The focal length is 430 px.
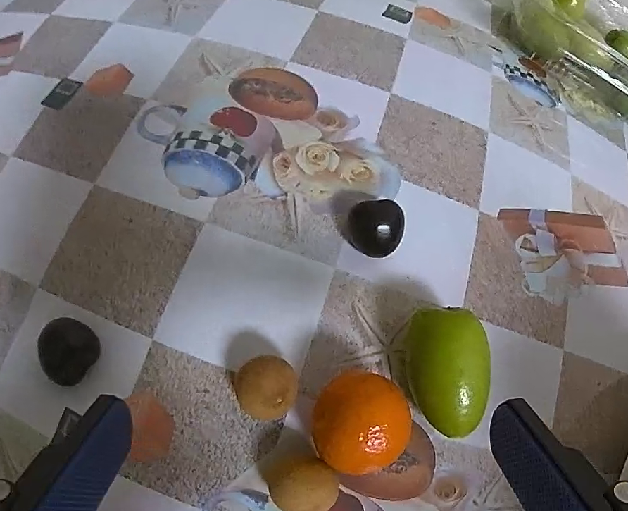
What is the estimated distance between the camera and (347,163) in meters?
0.23

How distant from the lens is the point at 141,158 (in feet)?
0.70

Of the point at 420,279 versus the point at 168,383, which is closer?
the point at 168,383

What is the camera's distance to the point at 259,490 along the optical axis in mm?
159

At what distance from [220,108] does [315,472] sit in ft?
0.63

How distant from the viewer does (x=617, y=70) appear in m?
0.26

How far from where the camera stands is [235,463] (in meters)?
0.16

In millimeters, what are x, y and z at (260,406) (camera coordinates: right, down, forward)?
(-20, 57, 157)

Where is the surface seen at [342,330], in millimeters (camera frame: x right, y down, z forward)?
(13, 34, 192)

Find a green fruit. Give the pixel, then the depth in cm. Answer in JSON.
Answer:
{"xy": [446, 369], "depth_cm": 15.9}

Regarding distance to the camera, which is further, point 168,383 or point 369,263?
point 369,263

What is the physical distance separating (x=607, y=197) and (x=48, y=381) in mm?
350

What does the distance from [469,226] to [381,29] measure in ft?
0.52

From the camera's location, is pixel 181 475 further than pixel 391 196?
No

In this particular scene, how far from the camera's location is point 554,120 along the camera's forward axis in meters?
0.27

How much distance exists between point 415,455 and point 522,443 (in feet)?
0.32

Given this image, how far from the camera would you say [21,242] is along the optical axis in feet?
0.61

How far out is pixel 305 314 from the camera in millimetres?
193
